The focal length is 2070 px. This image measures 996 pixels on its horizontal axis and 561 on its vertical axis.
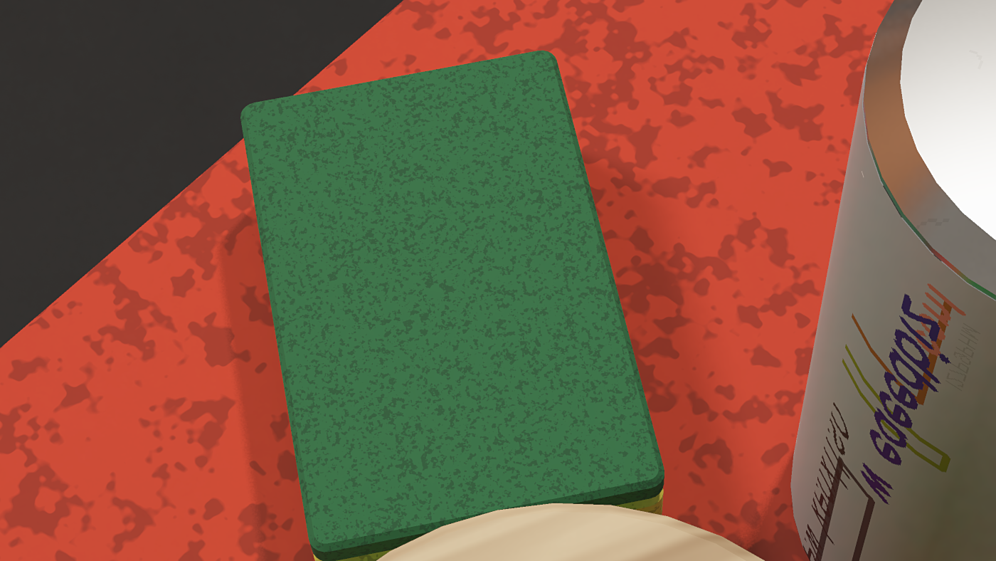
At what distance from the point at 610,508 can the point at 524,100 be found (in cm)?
13.2

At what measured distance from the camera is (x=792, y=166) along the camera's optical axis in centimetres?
39.5

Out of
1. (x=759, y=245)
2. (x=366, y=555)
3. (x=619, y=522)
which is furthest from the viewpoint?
(x=759, y=245)

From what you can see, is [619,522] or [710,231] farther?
[710,231]

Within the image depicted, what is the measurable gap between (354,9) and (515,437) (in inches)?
44.24

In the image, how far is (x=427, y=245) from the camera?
355 mm

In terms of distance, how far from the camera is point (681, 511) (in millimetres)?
360

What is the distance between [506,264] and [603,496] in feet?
0.150

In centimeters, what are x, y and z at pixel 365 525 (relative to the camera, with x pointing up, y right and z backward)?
(-3.9, -2.1, -32.9)

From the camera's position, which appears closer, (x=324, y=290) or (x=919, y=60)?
(x=919, y=60)

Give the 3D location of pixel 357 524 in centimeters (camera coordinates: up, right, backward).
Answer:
(-3.9, -2.2, -32.9)

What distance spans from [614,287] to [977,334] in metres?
0.105

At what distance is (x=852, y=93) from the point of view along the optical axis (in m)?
0.403

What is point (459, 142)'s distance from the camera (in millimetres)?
366

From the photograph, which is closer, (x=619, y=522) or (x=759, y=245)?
(x=619, y=522)

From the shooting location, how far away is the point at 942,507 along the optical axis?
292 millimetres

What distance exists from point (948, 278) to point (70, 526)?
0.178 meters

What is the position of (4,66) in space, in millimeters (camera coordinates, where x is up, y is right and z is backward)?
(147, -338, -1422)

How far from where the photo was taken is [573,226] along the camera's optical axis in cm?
35.6

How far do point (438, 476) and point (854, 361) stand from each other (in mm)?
77

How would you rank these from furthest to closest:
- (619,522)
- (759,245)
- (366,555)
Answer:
(759,245)
(366,555)
(619,522)

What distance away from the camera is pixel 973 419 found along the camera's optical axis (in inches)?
10.56

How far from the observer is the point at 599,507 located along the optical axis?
0.828ft
